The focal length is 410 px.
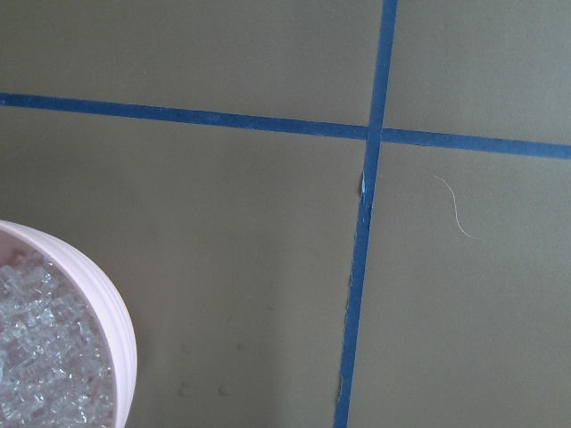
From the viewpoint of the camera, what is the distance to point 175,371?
322mm

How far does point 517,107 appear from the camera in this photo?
0.300m

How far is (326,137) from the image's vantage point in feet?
1.014

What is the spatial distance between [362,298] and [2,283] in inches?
10.09

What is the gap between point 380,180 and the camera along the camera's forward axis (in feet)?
1.010

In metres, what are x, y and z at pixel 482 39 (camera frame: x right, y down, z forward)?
(0.143, -0.126, 0.300)

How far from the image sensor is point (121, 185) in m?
0.319

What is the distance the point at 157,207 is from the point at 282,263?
0.106 meters

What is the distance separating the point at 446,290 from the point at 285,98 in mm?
188

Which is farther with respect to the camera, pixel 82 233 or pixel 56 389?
pixel 82 233

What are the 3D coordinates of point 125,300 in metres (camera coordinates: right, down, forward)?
(-0.126, 0.068, 0.322)

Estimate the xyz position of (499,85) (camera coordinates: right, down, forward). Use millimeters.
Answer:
(155, -93, 301)

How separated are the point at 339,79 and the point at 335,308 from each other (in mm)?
172

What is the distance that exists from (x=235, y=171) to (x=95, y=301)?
0.442 feet

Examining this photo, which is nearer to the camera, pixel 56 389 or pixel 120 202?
pixel 56 389

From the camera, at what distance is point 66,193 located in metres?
0.322

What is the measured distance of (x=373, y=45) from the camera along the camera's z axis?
0.305 meters

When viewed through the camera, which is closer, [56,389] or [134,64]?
[56,389]

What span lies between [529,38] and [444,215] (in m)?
0.141

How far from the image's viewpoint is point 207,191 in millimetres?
315

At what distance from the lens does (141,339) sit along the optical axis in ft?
1.056
